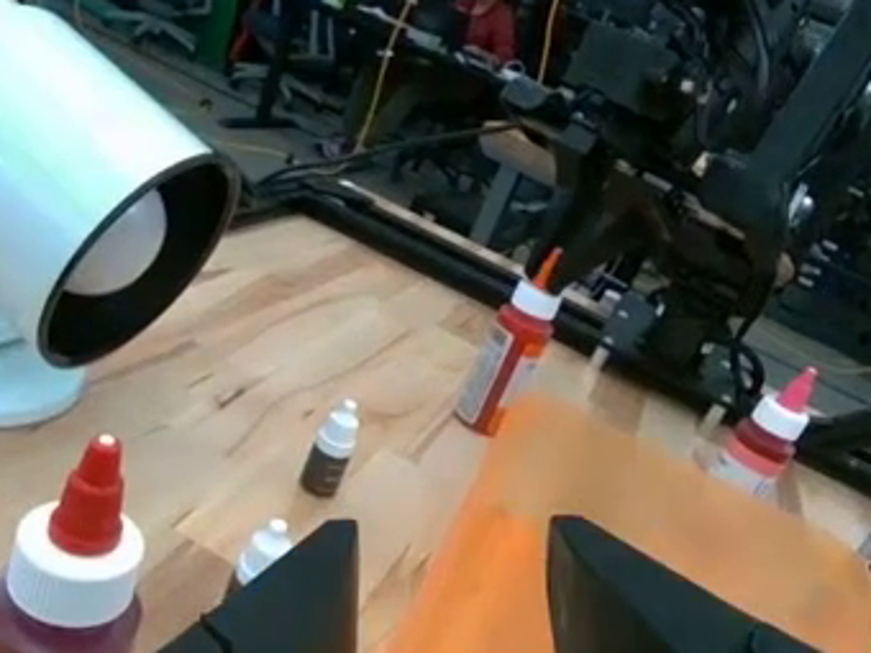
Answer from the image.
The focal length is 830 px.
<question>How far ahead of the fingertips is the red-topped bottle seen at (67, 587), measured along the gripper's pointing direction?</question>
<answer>0.053 meters</answer>
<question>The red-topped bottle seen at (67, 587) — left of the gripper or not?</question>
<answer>yes</answer>
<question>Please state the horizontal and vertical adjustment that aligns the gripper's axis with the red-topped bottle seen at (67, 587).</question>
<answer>0.076 meters left / 0.037 meters down</answer>
